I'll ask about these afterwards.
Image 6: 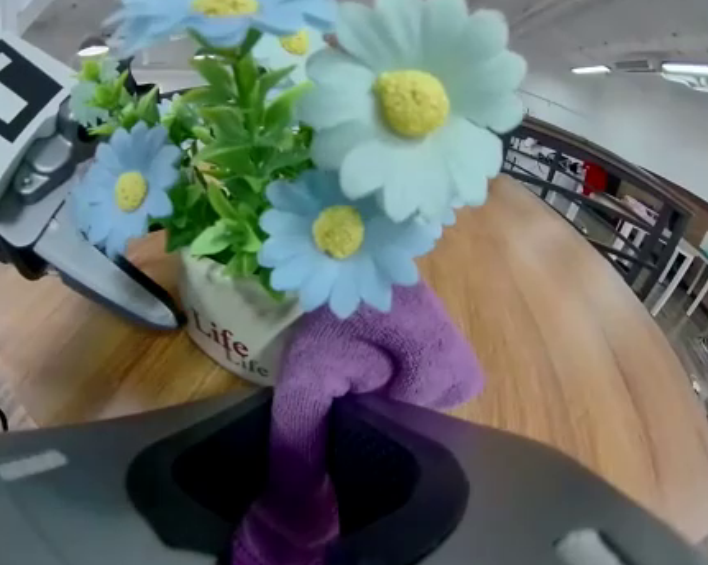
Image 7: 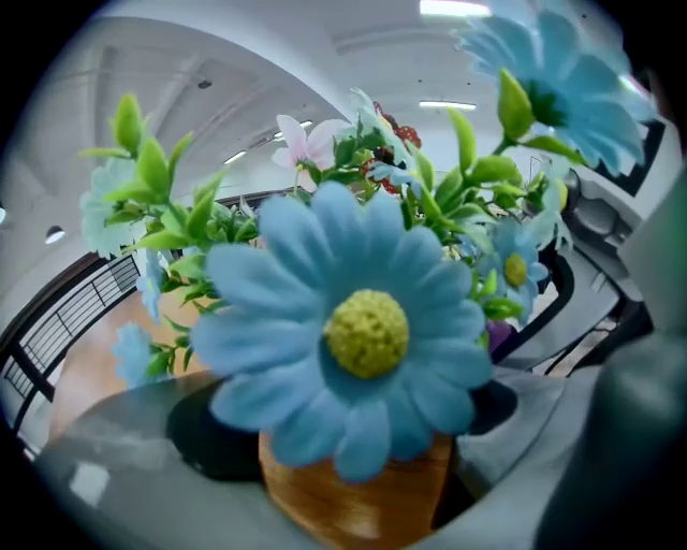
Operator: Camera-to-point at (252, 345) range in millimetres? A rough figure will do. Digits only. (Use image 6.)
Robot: 118
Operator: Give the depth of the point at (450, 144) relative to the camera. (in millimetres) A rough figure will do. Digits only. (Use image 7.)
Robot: 3089
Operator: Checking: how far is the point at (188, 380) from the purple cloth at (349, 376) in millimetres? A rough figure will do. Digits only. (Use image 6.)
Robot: 106
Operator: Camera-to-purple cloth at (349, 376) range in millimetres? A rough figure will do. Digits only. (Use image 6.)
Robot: 98
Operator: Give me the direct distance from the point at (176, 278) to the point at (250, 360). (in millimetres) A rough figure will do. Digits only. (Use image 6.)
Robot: 126
